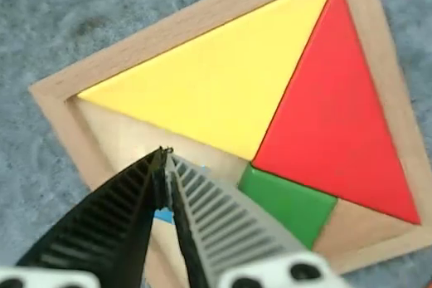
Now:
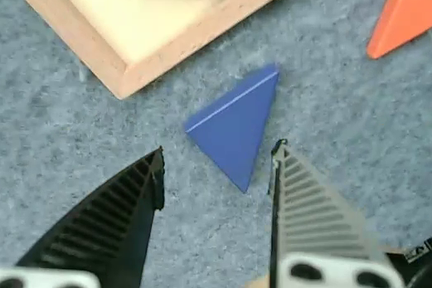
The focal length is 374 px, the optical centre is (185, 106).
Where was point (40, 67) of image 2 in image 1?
hidden
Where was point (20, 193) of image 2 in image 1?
out of view
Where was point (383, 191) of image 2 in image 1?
out of view
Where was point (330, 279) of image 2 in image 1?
on the gripper
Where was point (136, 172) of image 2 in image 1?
on the gripper
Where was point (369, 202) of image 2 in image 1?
out of view
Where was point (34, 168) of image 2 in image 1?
out of view
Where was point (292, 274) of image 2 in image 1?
on the gripper
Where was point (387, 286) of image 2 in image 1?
on the gripper
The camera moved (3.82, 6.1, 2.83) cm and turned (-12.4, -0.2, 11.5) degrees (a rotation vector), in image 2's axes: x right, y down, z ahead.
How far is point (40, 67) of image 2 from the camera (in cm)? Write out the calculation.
Match in image 1: hidden, so can't triangulate
Depth ≈ 15.4 cm
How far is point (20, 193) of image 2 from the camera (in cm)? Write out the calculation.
Match in image 1: out of view, so can't triangulate
Depth ≈ 18.5 cm
